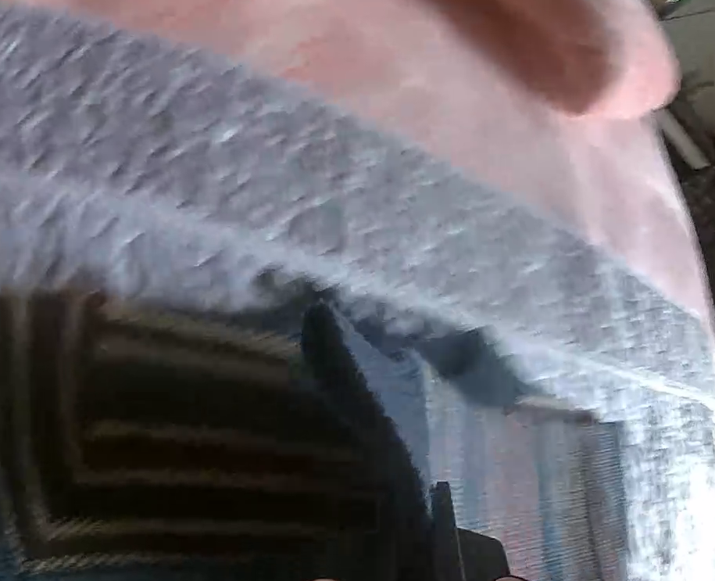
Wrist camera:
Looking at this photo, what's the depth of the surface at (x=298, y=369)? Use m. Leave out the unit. 0.278
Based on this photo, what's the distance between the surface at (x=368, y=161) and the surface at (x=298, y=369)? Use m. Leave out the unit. 0.186
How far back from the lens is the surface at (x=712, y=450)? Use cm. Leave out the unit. 58.2
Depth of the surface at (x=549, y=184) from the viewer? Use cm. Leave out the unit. 52.3
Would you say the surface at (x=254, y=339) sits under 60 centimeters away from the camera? yes
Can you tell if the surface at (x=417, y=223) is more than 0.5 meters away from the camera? no
